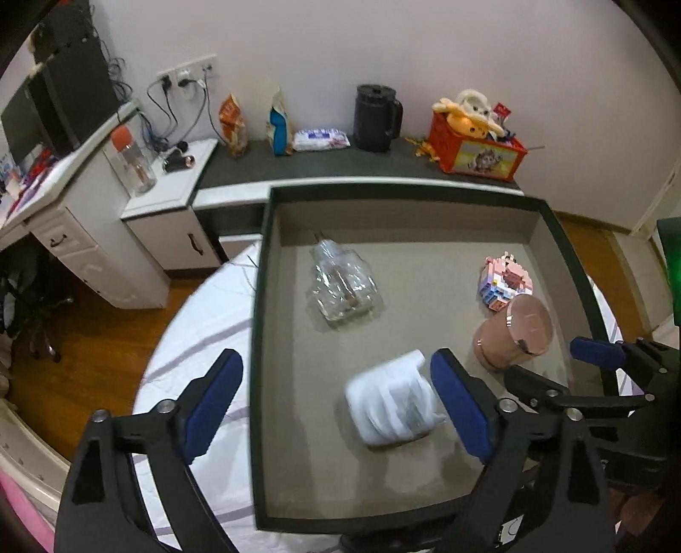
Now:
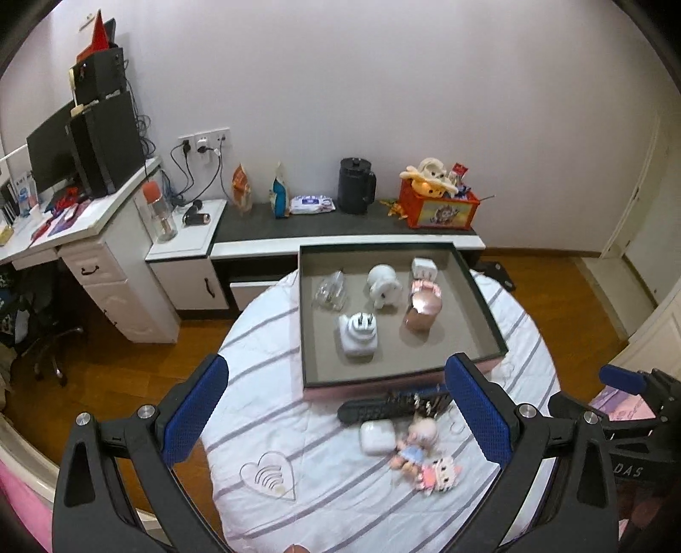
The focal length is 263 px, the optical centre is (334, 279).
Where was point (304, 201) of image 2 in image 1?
[312, 135]
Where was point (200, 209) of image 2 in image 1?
[185, 152]
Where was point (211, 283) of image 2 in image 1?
[196, 238]
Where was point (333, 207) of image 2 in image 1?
[347, 143]
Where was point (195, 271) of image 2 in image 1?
[176, 225]
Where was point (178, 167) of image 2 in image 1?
[158, 107]
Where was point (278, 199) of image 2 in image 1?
[277, 133]
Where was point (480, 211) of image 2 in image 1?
[524, 163]
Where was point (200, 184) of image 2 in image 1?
[185, 123]
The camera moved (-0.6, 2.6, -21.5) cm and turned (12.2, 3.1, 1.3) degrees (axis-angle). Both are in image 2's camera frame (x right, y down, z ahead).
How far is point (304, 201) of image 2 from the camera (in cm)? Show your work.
In image 1: (312, 135)
Lens distortion: too large to triangulate
Depth ≈ 113.9 cm
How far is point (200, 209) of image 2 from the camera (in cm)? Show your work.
In image 1: (185, 152)
Lens distortion: too large to triangulate
Depth ≈ 106.5 cm
